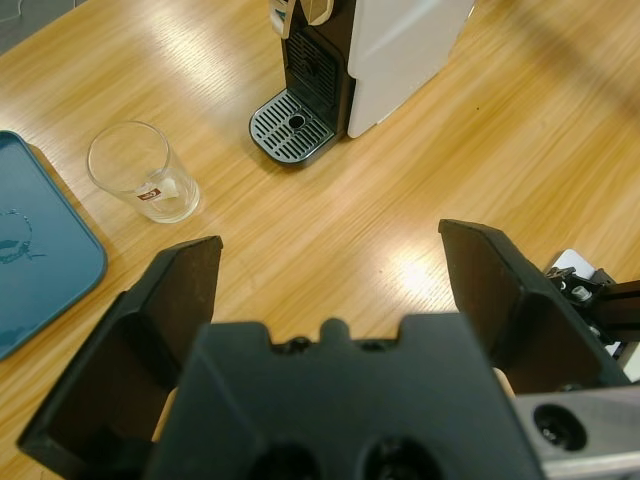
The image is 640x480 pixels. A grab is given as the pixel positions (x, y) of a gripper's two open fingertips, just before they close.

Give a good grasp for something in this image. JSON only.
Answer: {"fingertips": [[108, 201], [174, 142]]}

